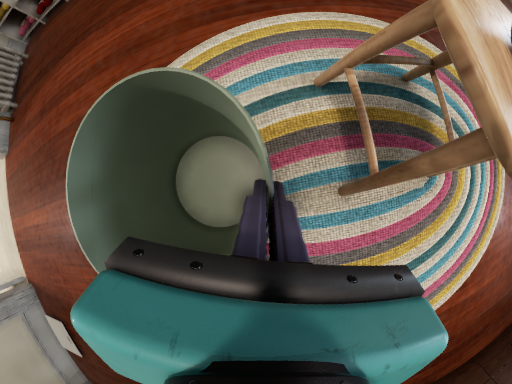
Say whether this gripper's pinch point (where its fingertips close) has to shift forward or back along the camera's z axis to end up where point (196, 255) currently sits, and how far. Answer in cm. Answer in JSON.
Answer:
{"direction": "back", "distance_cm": 13.3}

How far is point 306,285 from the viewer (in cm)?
6.6

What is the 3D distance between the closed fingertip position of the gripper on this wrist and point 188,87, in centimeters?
14.4

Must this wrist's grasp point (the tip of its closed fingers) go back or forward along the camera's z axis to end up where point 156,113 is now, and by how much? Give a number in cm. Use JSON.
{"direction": "forward", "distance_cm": 6.4}

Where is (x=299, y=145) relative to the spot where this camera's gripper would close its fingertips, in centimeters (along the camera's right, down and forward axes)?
(10.3, -12.2, 32.6)

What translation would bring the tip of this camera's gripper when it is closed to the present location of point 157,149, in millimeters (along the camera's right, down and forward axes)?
(-200, -81, 158)

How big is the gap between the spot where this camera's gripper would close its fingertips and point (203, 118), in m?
0.202

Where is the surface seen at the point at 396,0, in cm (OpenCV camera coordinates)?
(55.6, -75.8, 44.2)

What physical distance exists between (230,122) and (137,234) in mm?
235

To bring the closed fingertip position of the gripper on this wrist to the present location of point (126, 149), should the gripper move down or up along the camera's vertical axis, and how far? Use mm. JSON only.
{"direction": "up", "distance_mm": 67}

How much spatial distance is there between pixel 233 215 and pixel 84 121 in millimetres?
361

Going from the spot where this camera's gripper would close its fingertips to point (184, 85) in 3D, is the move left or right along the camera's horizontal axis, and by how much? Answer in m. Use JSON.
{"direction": "left", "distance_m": 0.089}

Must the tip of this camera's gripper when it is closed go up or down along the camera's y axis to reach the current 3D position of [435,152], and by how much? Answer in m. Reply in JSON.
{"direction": "up", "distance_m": 0.050}

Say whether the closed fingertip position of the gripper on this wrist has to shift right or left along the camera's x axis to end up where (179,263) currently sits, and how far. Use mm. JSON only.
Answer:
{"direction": "left", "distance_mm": 39}

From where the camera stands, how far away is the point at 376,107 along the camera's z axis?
0.502m

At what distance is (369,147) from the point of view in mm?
359

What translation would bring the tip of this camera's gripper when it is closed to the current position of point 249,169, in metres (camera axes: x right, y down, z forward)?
(-0.026, -0.050, 0.257)

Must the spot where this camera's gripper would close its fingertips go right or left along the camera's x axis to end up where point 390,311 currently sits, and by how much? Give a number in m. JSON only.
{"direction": "right", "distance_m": 0.034}

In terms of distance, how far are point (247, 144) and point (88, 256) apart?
341mm

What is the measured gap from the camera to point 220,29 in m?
0.526
